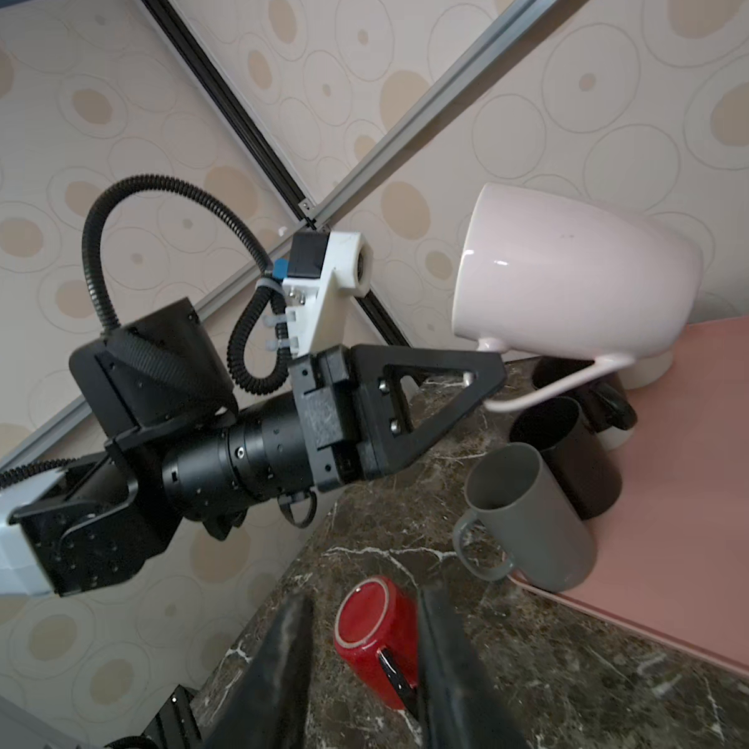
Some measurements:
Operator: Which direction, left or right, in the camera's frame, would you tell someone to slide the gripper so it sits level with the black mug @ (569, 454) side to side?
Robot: right
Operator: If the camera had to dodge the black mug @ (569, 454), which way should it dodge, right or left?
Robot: left
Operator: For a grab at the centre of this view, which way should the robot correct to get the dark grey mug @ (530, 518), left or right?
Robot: right
